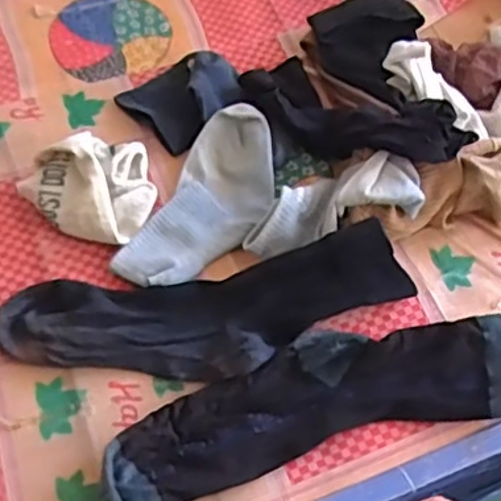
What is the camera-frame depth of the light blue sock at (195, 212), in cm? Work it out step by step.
Edge pixels: (262, 115), (143, 286)
Actual size across the line of sight ~ 16.7 cm
Apparent size = sqrt((262 - 143)**2 + (286 - 115)**2) = 208 px
Focal length ~ 740 px
Depth = focal length * actual size / apparent size = 740 * 16.7 / 208 = 59.4 cm
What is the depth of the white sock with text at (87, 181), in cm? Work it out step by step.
Edge pixels: (17, 188), (156, 188)
Actual size across the line of sight ~ 11.0 cm
Apparent size = 156 - 17 = 139 px
Depth = focal length * actual size / apparent size = 740 * 11.0 / 139 = 58.6 cm
